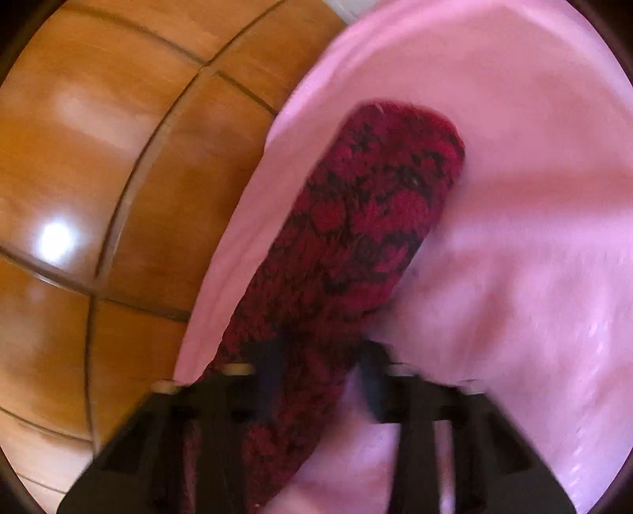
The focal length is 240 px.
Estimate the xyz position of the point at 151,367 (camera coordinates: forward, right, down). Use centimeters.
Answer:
(36.3, -32.1, 20.0)

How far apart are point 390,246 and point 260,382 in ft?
0.250

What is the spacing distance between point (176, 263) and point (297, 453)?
36.3cm

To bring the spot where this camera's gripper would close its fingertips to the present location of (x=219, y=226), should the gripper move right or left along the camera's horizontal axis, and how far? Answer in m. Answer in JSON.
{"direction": "left", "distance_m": 0.171}

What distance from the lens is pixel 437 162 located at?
0.314 ft

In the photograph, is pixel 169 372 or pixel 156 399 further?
pixel 169 372

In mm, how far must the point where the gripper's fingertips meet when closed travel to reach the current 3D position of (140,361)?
426

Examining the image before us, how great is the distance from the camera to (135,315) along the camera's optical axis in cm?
33.2

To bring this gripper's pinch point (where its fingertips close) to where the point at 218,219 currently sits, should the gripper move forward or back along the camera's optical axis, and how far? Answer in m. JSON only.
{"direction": "forward", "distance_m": 0.269}

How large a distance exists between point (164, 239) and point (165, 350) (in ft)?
0.693

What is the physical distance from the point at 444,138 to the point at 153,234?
0.405 m

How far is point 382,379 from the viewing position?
3.02 inches

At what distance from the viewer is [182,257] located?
372 mm

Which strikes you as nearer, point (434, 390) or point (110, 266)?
point (434, 390)

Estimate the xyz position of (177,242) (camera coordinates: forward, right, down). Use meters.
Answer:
(0.362, -0.233, -0.037)

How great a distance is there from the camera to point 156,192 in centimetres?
31.7

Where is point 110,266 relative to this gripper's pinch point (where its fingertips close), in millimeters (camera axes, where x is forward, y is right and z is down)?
(161, -335, -34)

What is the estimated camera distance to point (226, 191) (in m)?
0.394

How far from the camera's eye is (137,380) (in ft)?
1.129

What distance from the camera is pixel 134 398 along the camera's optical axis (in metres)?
0.337

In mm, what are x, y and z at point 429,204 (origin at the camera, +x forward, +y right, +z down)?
(96, 50, -26)

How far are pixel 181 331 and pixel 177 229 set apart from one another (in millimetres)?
189

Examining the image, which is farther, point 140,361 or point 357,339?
point 140,361

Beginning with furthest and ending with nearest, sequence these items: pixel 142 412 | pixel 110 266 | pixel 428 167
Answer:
pixel 110 266 → pixel 428 167 → pixel 142 412

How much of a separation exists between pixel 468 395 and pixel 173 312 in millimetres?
444

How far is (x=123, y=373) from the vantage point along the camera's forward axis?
323 millimetres

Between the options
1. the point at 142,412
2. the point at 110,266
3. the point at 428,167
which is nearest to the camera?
the point at 142,412
